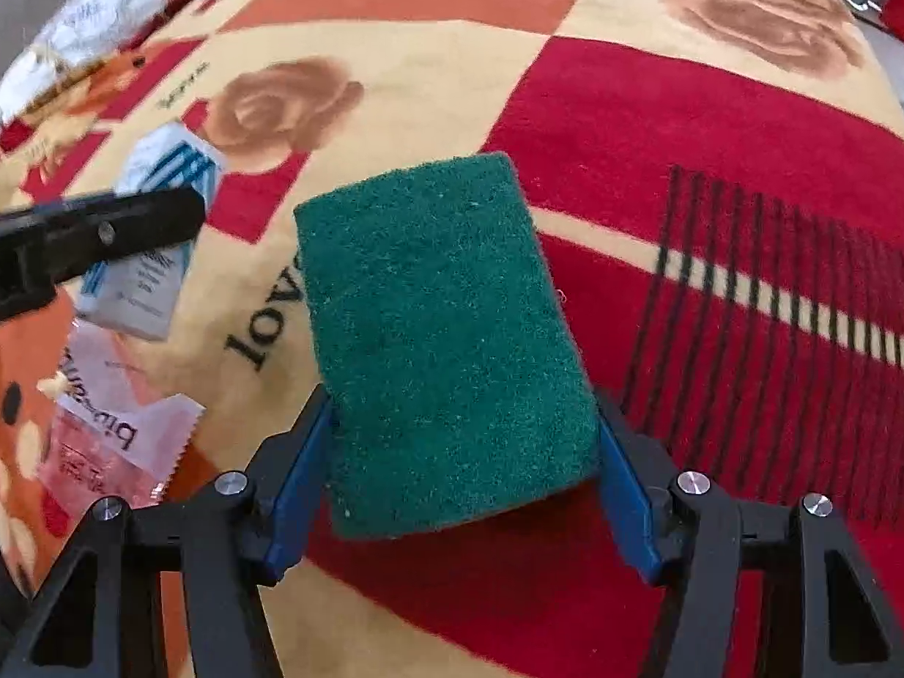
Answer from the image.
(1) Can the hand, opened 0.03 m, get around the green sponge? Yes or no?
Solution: no
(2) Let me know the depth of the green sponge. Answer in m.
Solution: 0.111
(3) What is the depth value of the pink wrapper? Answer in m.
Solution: 0.114
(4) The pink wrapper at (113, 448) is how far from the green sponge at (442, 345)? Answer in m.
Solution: 0.120
